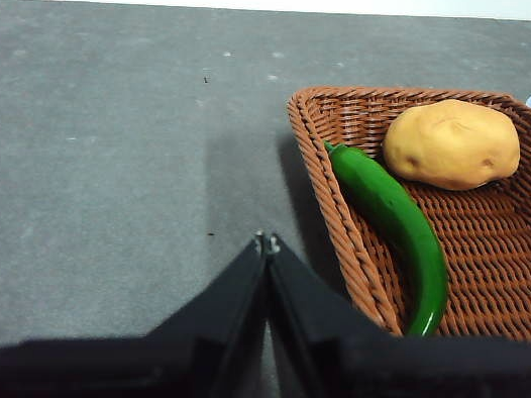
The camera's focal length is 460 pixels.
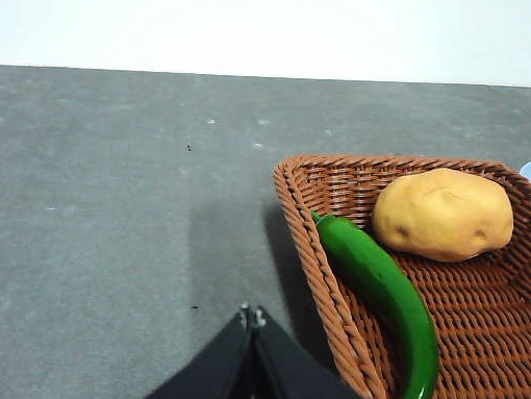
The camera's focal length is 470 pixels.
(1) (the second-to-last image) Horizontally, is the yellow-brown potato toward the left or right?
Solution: Right.
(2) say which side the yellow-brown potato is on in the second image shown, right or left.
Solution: Right.
